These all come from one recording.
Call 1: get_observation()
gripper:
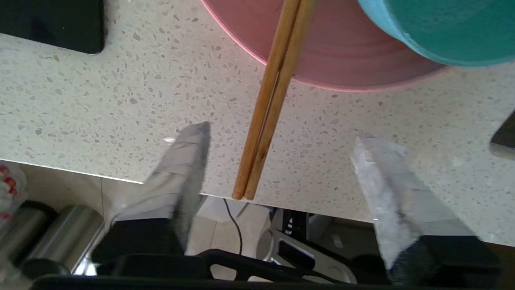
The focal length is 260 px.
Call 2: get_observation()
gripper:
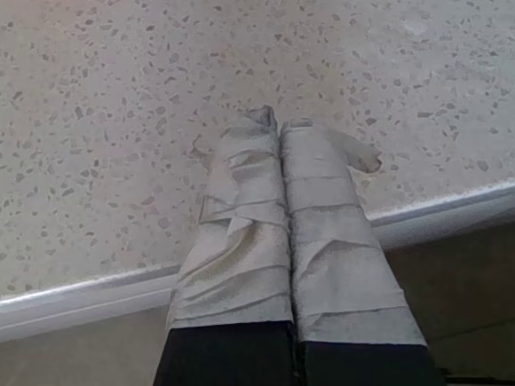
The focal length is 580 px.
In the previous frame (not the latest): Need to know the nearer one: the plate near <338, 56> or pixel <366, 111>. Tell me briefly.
Looks like the plate near <338, 56>.
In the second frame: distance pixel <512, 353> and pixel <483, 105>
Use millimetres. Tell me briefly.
~1048 millimetres
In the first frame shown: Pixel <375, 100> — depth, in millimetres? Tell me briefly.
It's about 191 millimetres away.
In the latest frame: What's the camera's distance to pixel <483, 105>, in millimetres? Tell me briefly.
It's 274 millimetres away.
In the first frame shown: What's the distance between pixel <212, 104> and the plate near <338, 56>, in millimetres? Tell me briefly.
~90 millimetres
